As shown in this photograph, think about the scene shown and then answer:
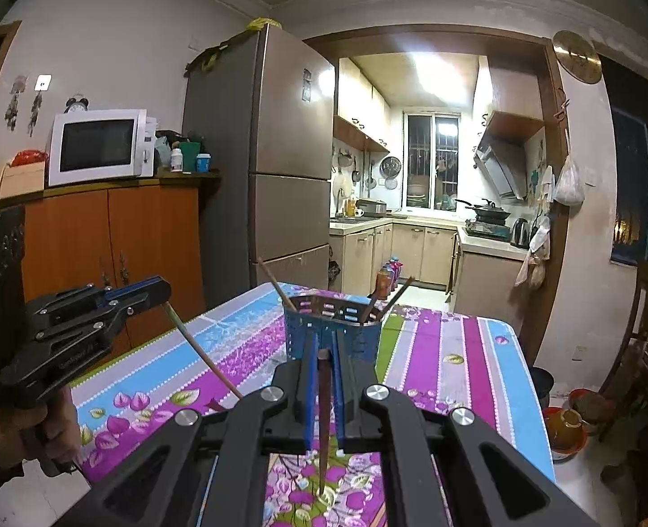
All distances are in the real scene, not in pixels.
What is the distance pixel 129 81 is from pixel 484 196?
351.0 centimetres

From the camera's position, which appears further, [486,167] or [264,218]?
[486,167]

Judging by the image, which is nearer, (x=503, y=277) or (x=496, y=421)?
(x=496, y=421)

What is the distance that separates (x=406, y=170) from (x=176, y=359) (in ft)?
11.836

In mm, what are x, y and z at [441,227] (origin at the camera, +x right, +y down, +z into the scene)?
(1325, -415, 2887)

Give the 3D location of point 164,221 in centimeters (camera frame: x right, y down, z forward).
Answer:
(-60.1, -16.2, 91.0)

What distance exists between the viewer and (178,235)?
97.9 cm

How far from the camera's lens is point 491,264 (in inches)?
57.73

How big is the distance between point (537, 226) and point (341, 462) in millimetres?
1877

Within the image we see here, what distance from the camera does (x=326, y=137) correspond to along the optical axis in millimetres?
1325

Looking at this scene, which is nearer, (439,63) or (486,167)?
(439,63)

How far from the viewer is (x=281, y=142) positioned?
1049 millimetres

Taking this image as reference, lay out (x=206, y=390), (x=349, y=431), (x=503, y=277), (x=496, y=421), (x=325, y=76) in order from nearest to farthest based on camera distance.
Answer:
(x=349, y=431)
(x=496, y=421)
(x=206, y=390)
(x=325, y=76)
(x=503, y=277)

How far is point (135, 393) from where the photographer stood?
1.133ft

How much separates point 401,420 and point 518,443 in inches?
15.04

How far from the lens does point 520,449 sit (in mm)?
241

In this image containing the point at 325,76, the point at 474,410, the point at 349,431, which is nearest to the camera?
the point at 349,431

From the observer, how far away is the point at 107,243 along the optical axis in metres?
0.707

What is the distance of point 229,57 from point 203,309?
1.177 metres

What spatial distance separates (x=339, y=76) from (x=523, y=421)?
2358 mm

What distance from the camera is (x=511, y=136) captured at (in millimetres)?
1613

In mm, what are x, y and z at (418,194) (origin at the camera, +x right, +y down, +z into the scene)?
(1266, -931, 3472)

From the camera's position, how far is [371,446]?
64mm
